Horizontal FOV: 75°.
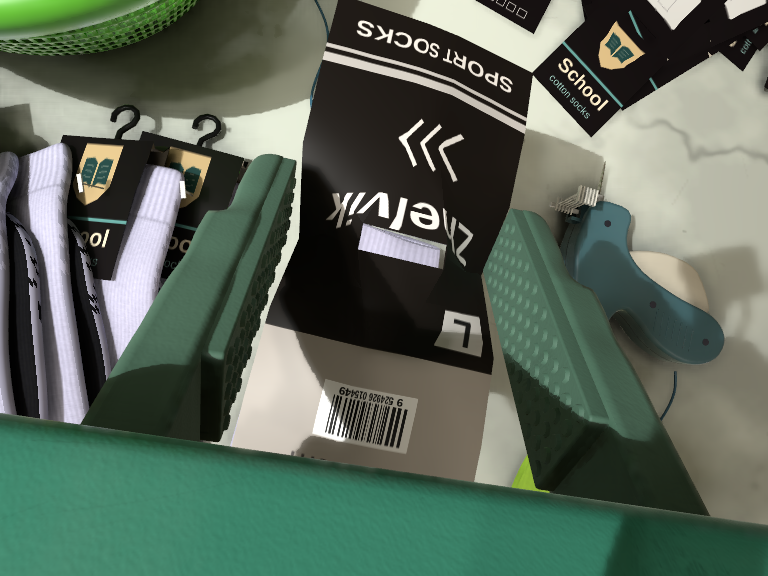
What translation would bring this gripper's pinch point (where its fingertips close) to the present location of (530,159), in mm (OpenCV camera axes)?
(82, -51, 147)

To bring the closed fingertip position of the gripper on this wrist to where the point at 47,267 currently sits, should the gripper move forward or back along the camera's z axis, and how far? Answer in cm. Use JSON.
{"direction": "forward", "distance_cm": 6.7}

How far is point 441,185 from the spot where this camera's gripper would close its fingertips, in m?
0.02

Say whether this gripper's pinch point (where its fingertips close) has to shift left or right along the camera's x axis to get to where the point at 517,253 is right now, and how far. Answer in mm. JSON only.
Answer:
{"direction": "right", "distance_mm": 29}

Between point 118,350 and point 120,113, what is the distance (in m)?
0.13

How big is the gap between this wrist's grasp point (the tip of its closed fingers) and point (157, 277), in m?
0.13

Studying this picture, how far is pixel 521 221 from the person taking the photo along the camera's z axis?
129mm

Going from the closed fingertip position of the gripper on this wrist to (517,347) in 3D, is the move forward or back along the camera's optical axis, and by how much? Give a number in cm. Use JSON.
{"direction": "back", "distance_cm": 3.1}

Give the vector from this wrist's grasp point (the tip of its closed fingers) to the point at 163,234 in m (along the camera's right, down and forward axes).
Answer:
(-0.104, 0.000, 0.084)

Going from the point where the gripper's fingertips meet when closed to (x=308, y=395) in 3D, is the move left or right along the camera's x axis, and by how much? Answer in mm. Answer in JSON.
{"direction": "left", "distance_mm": 23}

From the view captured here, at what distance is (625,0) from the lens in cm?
30.1

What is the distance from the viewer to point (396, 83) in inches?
5.48

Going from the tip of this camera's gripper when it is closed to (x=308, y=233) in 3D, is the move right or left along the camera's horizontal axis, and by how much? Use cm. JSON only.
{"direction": "left", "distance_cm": 2.5}

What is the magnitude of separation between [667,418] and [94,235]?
0.32 meters

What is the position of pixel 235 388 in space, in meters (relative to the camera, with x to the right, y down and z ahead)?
(-0.026, 0.018, 0.088)

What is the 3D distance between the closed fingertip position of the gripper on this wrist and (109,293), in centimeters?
15.1

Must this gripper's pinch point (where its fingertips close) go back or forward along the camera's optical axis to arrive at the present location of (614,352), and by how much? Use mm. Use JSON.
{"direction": "back", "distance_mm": 51}

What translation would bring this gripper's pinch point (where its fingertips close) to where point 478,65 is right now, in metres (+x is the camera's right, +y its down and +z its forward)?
(0.025, -0.043, 0.006)

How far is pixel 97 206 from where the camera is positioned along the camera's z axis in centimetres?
23.1

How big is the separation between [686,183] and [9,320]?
1.178ft
